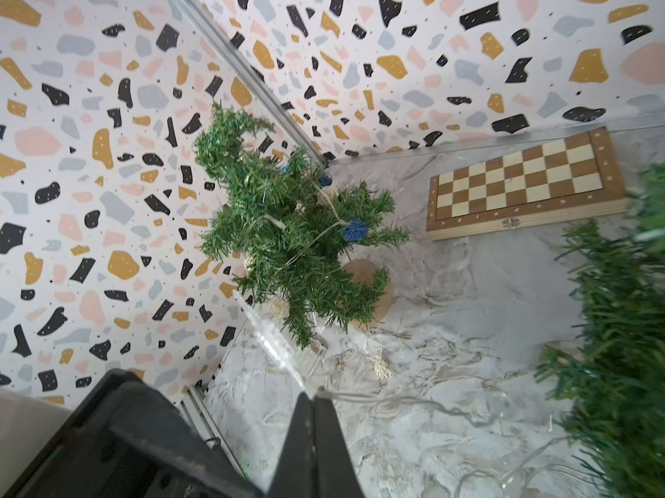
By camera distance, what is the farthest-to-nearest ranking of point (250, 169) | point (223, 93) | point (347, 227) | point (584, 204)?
point (223, 93), point (584, 204), point (347, 227), point (250, 169)

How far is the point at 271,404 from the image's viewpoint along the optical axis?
0.548 m

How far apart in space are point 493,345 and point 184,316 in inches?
26.92

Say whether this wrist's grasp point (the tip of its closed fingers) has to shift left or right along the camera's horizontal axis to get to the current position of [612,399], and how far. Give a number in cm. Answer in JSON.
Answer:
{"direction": "right", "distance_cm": 14.4}

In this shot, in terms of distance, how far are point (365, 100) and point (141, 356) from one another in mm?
782

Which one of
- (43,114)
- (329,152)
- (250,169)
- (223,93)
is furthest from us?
(329,152)

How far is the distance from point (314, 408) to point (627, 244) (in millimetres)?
210

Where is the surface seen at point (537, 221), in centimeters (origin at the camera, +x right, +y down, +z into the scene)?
(29.2, -3.7, 42.0)

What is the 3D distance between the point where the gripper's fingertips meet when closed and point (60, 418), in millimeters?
112

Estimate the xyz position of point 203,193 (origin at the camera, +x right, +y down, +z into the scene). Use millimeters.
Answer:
(-339, -136, 704)

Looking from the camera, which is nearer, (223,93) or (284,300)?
(284,300)

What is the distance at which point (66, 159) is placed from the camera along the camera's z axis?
52.3 centimetres

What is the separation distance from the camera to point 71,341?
559mm

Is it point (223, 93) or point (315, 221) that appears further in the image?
point (223, 93)

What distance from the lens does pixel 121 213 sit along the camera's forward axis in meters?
0.593

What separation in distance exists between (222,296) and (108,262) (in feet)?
0.914

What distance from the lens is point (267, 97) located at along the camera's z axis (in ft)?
2.506

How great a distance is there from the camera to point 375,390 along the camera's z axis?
444mm

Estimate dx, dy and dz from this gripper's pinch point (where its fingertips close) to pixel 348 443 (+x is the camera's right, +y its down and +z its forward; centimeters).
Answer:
(2.9, 22.5, 33.1)

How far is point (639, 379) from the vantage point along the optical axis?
0.489 ft

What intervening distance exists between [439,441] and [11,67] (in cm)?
89.5

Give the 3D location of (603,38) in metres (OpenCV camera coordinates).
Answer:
(0.356, -0.259, 0.392)

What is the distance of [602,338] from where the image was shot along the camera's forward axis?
6.60 inches

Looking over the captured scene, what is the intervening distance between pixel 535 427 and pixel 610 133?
405mm

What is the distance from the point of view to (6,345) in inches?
19.44

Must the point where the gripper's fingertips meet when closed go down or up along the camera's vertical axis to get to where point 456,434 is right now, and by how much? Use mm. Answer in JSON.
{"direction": "down", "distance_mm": 165}

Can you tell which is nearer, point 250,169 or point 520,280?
point 250,169
